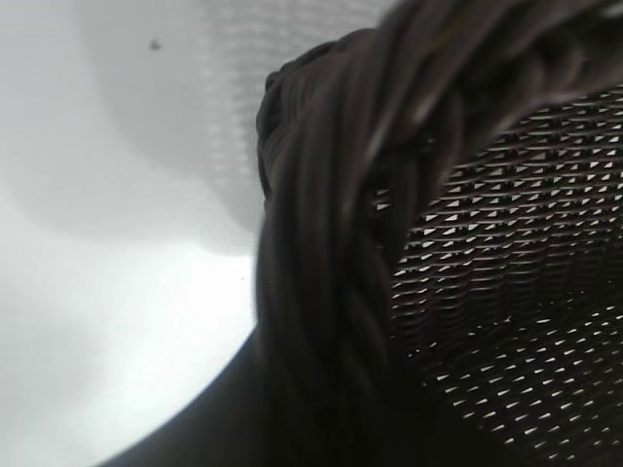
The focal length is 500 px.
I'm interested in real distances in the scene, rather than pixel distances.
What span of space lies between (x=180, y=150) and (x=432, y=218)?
0.376ft

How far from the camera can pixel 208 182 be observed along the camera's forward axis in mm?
235

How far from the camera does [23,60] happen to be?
18.5 cm

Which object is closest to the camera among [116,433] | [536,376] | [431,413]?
[431,413]

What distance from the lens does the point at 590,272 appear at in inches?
10.01

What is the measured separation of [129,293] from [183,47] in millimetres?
116

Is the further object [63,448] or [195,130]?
[63,448]

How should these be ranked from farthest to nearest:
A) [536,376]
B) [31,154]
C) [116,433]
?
[116,433]
[536,376]
[31,154]

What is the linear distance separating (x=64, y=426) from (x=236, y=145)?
0.166m

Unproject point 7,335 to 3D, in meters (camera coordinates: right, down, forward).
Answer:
(-0.136, 0.050, 0.223)

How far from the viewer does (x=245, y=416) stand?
2.84 inches

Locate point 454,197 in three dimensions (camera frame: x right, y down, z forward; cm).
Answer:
(5.9, -1.0, 21.7)

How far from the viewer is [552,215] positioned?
0.774 feet

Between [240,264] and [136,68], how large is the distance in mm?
107

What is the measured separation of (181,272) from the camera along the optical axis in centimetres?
24.8

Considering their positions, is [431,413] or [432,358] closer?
[431,413]

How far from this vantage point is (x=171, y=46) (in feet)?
0.670

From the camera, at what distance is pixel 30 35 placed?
0.600 feet

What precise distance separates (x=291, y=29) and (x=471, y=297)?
5.77 inches

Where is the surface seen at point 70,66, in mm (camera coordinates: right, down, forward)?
(-94, -59, 192)

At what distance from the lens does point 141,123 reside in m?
0.211

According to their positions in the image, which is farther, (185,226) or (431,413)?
(185,226)

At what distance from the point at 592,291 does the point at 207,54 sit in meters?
0.219
